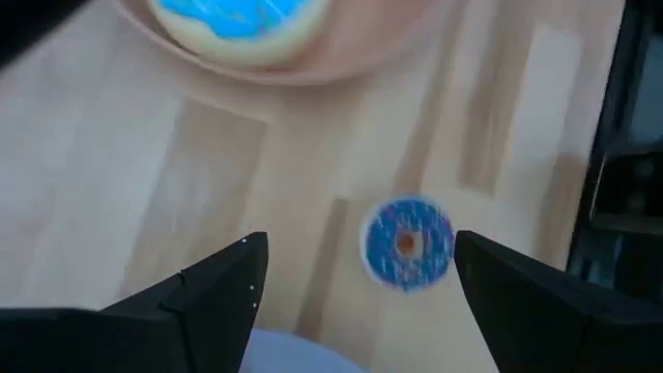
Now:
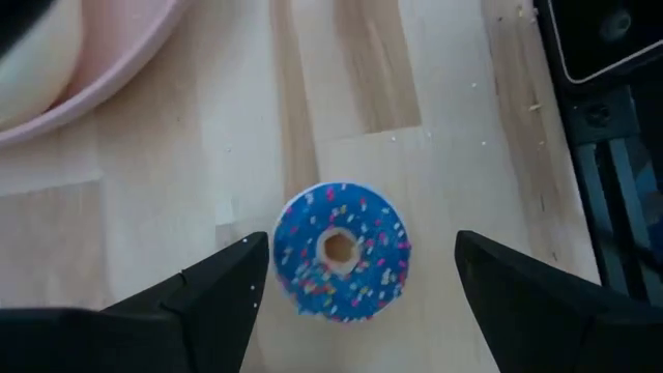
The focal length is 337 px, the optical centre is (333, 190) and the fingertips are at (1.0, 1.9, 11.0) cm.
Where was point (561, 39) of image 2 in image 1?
[596, 192]
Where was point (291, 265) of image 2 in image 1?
[374, 242]
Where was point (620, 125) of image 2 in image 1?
[603, 255]
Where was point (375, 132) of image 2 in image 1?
[462, 185]
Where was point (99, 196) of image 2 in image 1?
[264, 137]
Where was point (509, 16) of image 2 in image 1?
[573, 159]
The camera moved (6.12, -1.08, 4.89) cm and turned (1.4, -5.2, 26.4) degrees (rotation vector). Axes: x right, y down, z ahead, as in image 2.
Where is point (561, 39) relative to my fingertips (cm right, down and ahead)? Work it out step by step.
In image 1: (596, 192)
Lens distortion: small
Corrected for the turn = (596, 192) rotated by (-1.4, 5.2, -26.4) degrees = (619, 67)
Parallax in x = 619 - 561 = 58 px
Pixels from centre = 619 - 333 = 286 px
Depth = (focal length * move right - pixels from centre * move ahead) / parallax = (337 * 6.12 - 286 * 4.89) / 58 = (2062.44 - 1398.54) / 58 = 663.9 / 58 = 11.4 cm
Right of the camera = (x - centre x) * depth / focal length = (561 - 333) * 11.4 / 337 = 7.7 cm
Down from the camera = (y - centre y) * depth / focal length = (39 - 190) * 11.4 / 337 = -5.1 cm
Offset = (right, down, depth) - fingertips = (7.7, -5.1, 11.4) - (1.0, 1.9, 11.0) = (6.7, -7.0, 0.4) cm
Would closing now pinch that exact spot? no
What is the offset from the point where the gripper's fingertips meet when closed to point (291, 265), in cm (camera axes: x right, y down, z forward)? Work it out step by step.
In image 1: (374, 242)
Lens distortion: small
Corrected for the turn = (374, 242) rotated by (-1.4, 5.2, -26.4) degrees = (426, 220)
Parallax in x = 426 - 291 = 135 px
Pixels from centre = 426 - 333 = 93 px
Depth = (focal length * move right - pixels from centre * move ahead) / parallax = (337 * 6.12 - 93 * 4.89) / 135 = (2062.44 - 454.77) / 135 = 1607.67 / 135 = 11.9 cm
Right of the camera = (x - centre x) * depth / focal length = (291 - 333) * 11.9 / 337 = -1.5 cm
Down from the camera = (y - centre y) * depth / focal length = (265 - 190) * 11.9 / 337 = 2.6 cm
Offset = (right, down, depth) - fingertips = (-1.5, 2.6, 11.9) - (1.0, 1.9, 11.0) = (-2.5, 0.7, 0.9) cm
Would closing now pinch that exact spot? maybe
